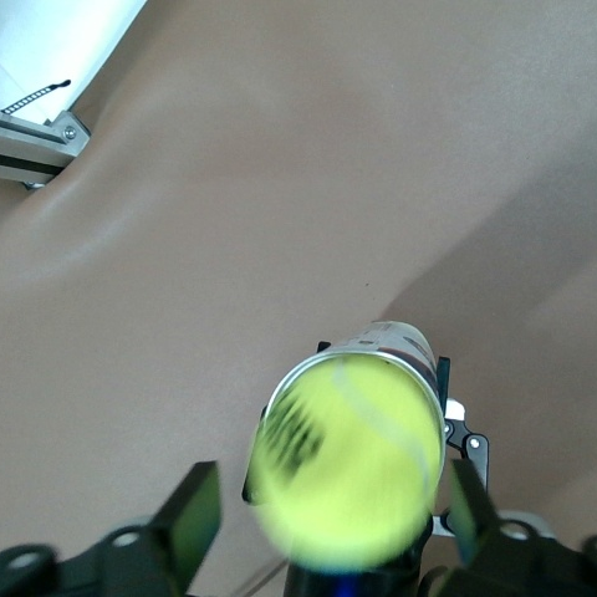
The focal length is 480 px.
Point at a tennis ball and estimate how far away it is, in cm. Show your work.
Location: (347, 457)
Edges: (254, 444), (436, 480)
Size in the image = sqrt((436 - 254)**2 + (480 - 444)**2) = 186 px
True size ~ 6.3 cm
Distance = focal length * true size / size in the image = 480 * 6.3 / 186 = 16.3 cm
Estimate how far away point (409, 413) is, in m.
0.181
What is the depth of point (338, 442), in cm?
15.9
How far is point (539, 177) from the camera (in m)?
0.385
